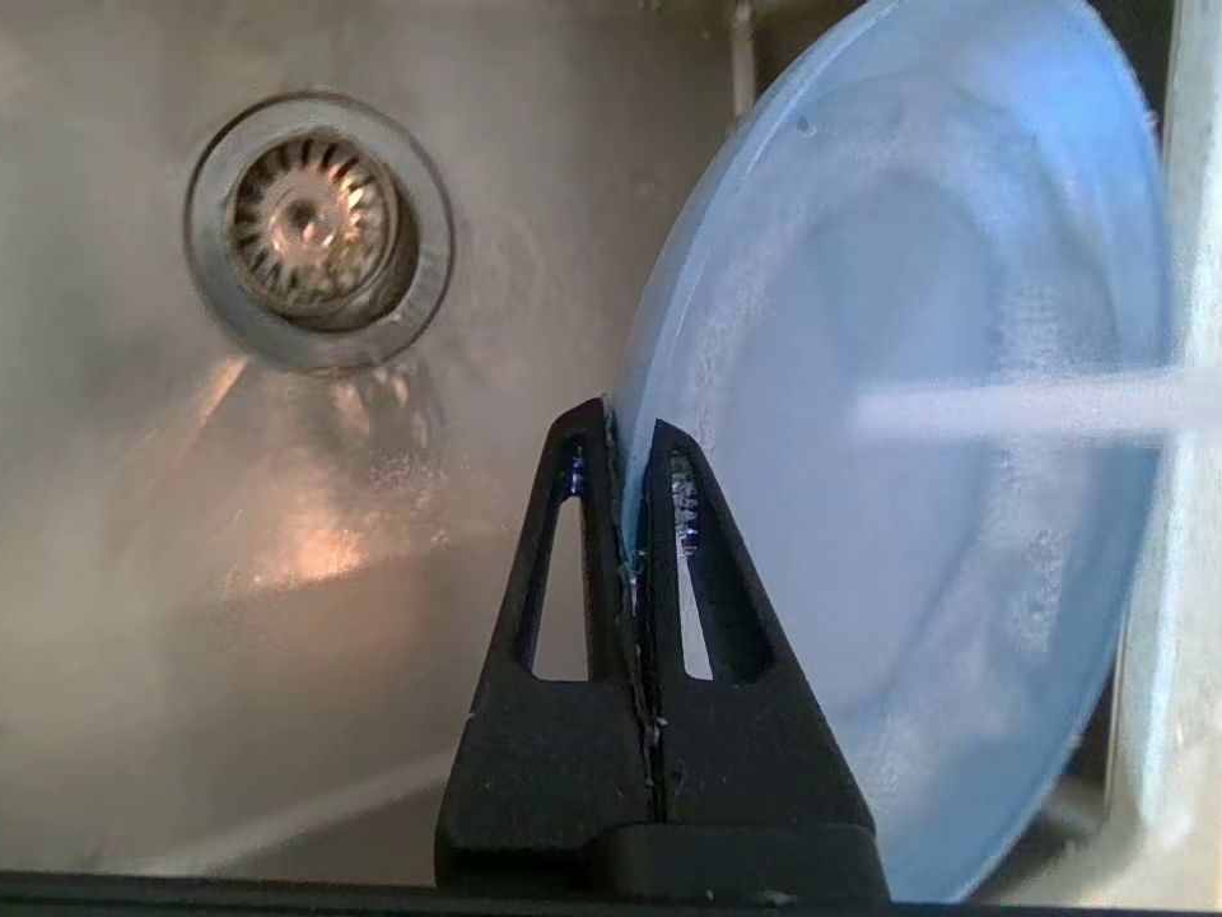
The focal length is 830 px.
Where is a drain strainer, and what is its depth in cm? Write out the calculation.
Position in the image: (320, 224)
Opposite edges: (318, 96), (318, 367)
Apparent span = 367 - 96 = 271 px
Real span ≈ 11.2 cm
Depth = focal length · real span / apparent span = 830 · 11.2 / 271 = 34.3 cm
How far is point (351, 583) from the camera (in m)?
0.38
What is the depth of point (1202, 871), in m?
0.39
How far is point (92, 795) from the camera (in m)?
0.34
